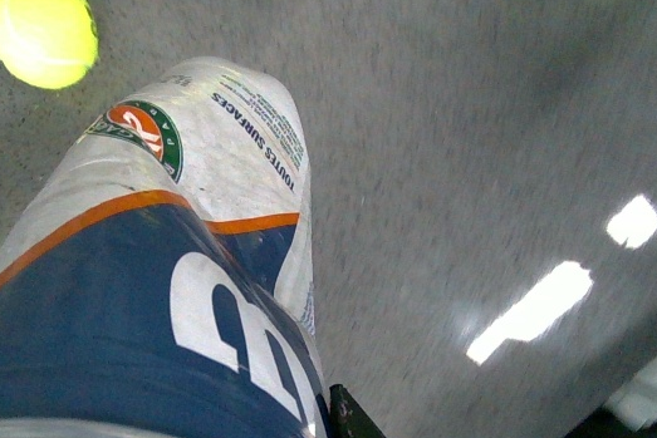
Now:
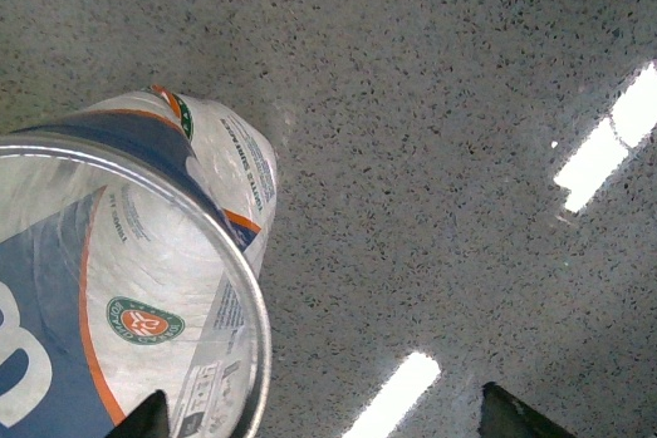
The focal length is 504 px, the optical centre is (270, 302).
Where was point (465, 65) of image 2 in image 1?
[425, 144]
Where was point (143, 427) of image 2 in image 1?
on the gripper
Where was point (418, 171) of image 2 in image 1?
[383, 207]
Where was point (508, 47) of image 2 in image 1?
[453, 140]
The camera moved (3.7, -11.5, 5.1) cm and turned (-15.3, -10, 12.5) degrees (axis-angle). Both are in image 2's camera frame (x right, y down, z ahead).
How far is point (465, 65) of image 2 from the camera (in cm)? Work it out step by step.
Same point in image 1: (425, 144)
Lens distortion: small
Corrected for the turn = (425, 144) rotated by (15.3, 10, -12.5) degrees = (495, -90)
Parallax in y = -90 − 65 = -155 px
Pixels from centre = -90 − 302 = -392 px
Depth = (focal length × move down − pixels from centre × move ahead) / parallax = (504 × (-11.5) − (-392) × 5.1) / (-155) = (-5796 − (-1999.2)) / (-155) = -3796.8 / (-155) = 24.5 cm
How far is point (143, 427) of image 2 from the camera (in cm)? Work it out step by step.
Same point in image 1: it moves with the camera, so can't triangulate
Depth ≈ 8.7 cm
